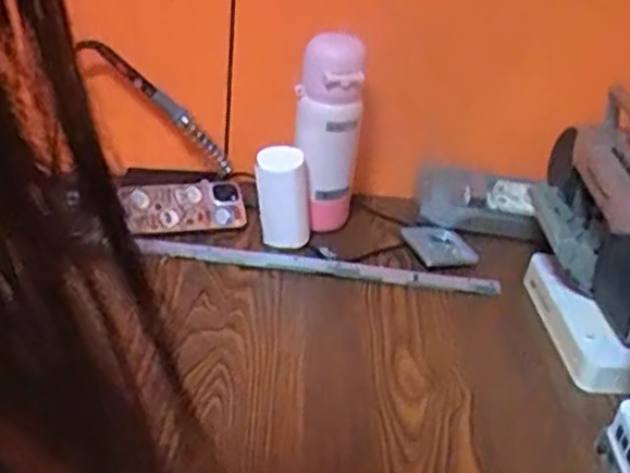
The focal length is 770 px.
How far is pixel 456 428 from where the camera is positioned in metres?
0.699

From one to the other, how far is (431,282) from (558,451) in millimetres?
214

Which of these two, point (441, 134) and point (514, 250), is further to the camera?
point (441, 134)

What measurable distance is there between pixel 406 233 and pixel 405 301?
0.100m

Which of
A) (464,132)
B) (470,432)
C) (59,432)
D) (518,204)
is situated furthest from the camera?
(464,132)

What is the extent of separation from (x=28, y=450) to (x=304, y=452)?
0.223 metres

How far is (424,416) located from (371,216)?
0.987ft

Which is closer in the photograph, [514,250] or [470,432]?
[470,432]

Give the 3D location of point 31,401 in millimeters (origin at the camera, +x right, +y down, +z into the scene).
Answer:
(-223, 129, 597)

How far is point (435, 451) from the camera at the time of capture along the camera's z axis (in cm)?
67.3

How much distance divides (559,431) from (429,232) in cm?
27.9

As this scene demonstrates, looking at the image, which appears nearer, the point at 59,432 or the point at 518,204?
the point at 59,432

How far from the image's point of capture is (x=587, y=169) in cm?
89.8

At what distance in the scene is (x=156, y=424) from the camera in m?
0.628

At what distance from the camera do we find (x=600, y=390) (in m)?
0.712

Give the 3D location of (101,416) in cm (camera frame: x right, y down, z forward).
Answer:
(-16.9, 14.3, 60.6)

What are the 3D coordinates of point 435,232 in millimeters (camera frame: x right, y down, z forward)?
(139, -4, 897)

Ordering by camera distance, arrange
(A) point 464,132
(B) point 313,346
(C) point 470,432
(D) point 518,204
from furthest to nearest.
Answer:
(A) point 464,132 > (D) point 518,204 > (B) point 313,346 > (C) point 470,432

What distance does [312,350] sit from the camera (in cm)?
78.3

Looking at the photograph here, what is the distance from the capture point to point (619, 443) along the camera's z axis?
24.24 inches

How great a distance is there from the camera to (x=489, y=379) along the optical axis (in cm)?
79.3

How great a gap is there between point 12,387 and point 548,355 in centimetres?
51.8

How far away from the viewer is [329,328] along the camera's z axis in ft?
2.659
